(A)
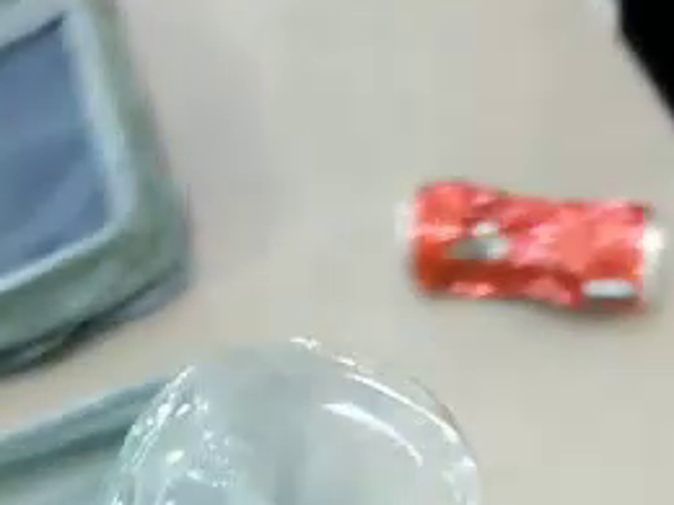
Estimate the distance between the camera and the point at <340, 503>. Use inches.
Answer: 4.0
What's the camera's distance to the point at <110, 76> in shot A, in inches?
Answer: 20.5
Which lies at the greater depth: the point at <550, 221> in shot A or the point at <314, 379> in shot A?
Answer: point at <550, 221> in shot A
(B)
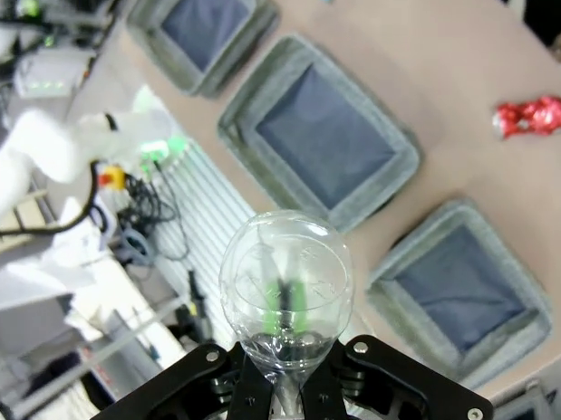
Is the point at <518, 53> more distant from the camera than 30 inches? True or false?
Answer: False
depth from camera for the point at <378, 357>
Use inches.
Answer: 3.7
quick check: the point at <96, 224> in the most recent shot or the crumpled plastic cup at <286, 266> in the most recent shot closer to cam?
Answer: crumpled plastic cup at <286, 266> in the most recent shot
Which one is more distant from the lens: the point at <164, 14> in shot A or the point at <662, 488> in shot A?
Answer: point at <164, 14> in shot A
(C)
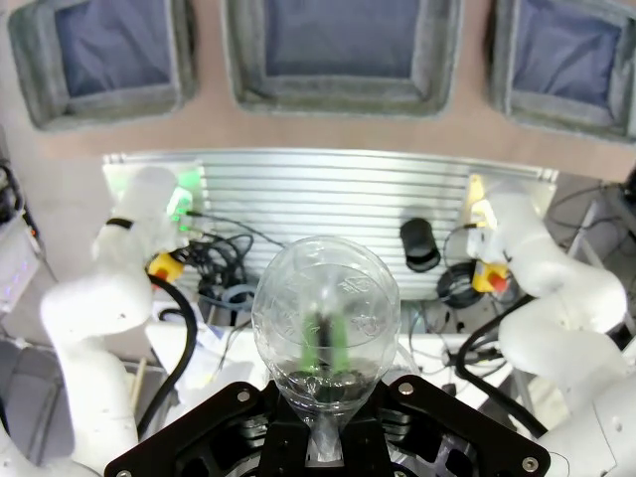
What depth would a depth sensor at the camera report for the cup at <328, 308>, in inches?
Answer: 4.1
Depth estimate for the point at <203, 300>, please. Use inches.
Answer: 40.1
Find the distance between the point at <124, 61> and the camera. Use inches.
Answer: 17.8
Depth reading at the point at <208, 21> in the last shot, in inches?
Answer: 16.9
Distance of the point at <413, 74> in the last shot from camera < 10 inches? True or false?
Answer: False
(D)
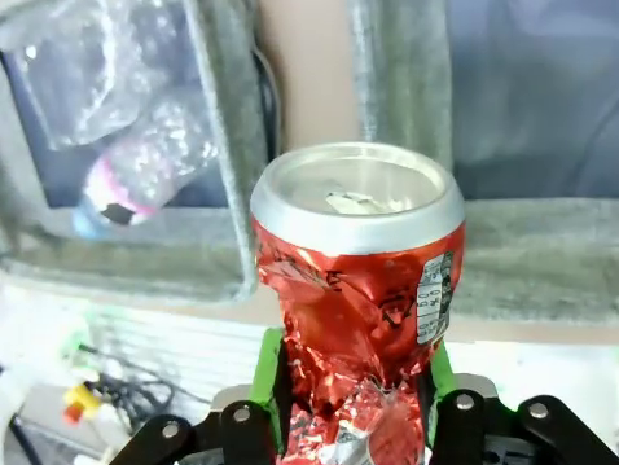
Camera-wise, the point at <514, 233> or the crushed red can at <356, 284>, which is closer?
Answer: crushed red can at <356, 284>
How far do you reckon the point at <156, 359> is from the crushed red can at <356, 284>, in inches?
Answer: 28.8
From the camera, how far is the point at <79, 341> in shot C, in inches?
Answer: 19.5
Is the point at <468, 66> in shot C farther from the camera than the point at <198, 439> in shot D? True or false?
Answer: True
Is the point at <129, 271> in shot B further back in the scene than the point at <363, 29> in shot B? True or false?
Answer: True
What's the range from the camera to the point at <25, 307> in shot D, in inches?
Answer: 27.7
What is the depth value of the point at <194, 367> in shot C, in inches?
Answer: 39.9
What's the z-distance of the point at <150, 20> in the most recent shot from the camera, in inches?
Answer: 10.4
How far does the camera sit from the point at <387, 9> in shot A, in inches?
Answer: 23.6
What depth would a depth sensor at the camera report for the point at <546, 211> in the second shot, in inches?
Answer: 16.3
